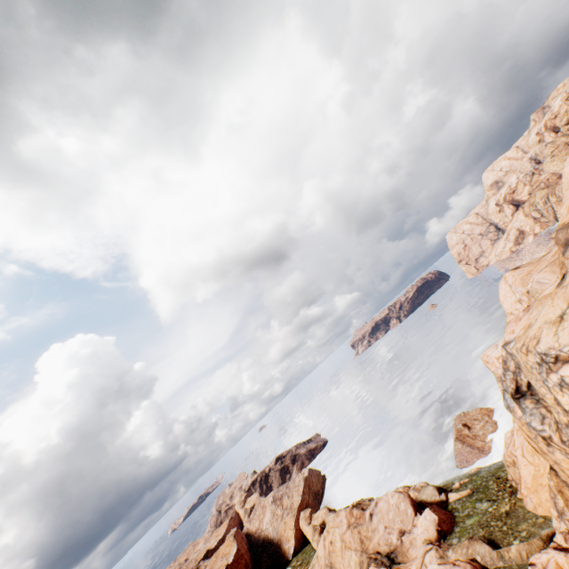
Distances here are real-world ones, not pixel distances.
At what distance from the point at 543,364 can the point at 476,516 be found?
3044 cm

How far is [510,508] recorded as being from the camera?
105 ft

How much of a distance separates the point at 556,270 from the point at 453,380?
55.5m

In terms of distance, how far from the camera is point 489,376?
65.9 m

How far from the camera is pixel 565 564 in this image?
20594 millimetres

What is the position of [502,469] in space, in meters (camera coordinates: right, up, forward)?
(31.07, -26.39, 40.50)

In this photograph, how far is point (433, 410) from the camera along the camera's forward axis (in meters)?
72.4

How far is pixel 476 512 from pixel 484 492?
4.11 meters

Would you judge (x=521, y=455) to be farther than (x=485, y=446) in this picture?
No

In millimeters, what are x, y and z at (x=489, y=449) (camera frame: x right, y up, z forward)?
(34327, -27626, 47656)

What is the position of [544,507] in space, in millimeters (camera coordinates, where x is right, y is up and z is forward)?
(25737, -22041, 28156)

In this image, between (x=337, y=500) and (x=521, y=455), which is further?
(x=337, y=500)

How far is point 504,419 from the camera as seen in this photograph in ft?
167

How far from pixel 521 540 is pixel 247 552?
6475cm

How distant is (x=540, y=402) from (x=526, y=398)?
818 millimetres

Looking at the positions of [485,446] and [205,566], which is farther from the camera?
[205,566]

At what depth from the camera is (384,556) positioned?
36188mm

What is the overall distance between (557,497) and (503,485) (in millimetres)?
15906

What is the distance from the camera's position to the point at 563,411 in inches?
633

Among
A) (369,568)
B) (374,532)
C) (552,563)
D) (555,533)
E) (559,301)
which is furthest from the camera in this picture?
(374,532)

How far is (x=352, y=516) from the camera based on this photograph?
4378cm

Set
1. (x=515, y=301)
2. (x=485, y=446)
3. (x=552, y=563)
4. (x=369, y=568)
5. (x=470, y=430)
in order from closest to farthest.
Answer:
1. (x=552, y=563)
2. (x=369, y=568)
3. (x=515, y=301)
4. (x=485, y=446)
5. (x=470, y=430)

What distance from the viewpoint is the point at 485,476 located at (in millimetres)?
41781
